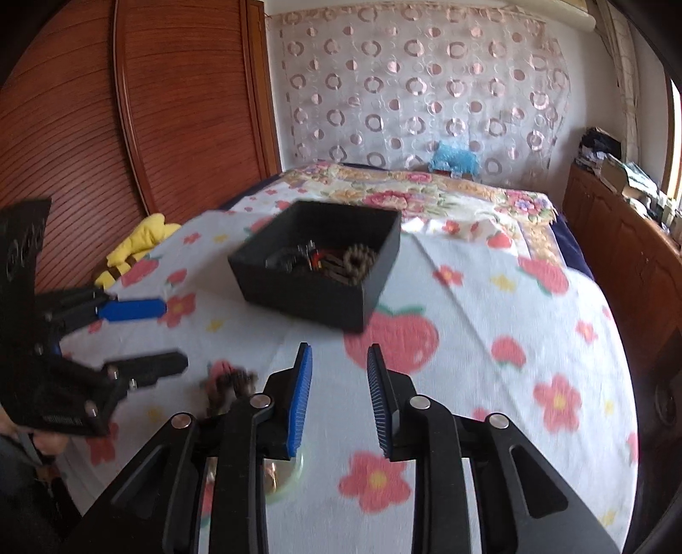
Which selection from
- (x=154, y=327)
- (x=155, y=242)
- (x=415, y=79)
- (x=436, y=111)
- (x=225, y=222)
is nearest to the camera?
(x=154, y=327)

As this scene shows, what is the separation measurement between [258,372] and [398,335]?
11.8 cm

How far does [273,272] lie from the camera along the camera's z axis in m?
0.203

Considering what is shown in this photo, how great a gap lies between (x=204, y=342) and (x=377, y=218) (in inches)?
8.41

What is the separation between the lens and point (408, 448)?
65 millimetres

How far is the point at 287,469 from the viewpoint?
0.135 m

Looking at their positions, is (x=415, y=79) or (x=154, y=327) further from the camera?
(x=415, y=79)

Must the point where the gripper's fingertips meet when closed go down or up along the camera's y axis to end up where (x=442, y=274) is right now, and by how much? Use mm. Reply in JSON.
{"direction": "up", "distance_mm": 50}

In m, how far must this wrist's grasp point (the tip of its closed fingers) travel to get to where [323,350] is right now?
0.081

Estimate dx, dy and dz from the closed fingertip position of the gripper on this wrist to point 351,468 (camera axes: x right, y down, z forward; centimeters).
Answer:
(0.6, 7.7, 0.6)

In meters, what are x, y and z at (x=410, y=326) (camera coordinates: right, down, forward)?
(0.060, 0.034, 0.219)

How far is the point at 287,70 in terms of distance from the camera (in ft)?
5.272

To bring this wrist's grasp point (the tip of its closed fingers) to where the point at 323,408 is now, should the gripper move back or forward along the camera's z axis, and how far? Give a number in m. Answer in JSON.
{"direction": "forward", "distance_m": 0.040}

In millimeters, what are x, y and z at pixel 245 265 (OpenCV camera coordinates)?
(-80, -18, 212)

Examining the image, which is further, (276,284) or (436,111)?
(436,111)

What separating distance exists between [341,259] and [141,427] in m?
0.260

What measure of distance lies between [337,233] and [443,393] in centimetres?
20.7

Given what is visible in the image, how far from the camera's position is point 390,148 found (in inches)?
72.64

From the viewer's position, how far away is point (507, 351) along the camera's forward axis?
7.32 inches

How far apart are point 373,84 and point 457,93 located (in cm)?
62.5

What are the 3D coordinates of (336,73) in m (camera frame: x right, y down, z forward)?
(-0.032, -1.657, 1.544)

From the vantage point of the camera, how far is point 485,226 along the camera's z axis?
694 millimetres

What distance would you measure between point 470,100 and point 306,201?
1.906m

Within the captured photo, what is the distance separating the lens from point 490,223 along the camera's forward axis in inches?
26.72

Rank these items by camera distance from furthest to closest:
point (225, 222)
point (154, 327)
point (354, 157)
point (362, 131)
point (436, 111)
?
1. point (354, 157)
2. point (362, 131)
3. point (436, 111)
4. point (225, 222)
5. point (154, 327)

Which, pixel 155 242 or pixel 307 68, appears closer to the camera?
pixel 155 242

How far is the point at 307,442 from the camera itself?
0.151 metres
